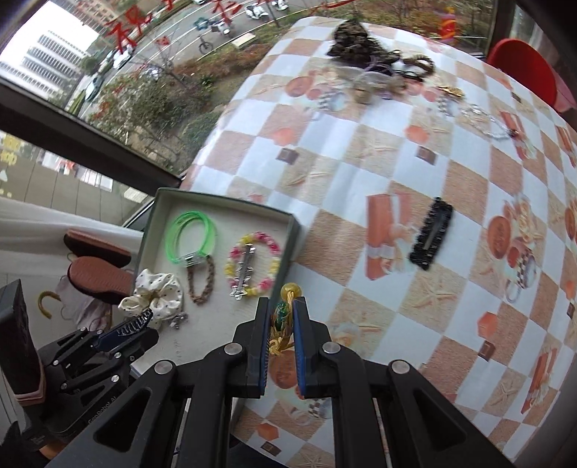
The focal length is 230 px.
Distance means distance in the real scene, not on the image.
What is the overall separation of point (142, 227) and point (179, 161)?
2.225 ft

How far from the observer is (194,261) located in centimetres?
26.8

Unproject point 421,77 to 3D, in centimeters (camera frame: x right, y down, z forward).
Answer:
(21.4, -25.5, 25.3)

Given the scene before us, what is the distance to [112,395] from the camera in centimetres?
9.1

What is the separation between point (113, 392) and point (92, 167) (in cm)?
65.8

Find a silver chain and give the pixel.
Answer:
[482, 119]

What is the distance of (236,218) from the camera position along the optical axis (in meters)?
0.281

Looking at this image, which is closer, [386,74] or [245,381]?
[245,381]

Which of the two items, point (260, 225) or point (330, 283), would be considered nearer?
point (330, 283)

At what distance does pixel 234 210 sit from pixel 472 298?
12.17 inches

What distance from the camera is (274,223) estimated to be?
0.874 feet

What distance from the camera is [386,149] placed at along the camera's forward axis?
0.251m

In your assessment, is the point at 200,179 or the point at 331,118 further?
the point at 200,179

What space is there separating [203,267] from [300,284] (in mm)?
128

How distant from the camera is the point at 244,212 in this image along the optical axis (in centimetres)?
28.0

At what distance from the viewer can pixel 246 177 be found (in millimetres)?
293

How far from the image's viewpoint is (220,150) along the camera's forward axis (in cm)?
31.7

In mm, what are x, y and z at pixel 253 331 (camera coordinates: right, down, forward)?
(-14, 39, 86)
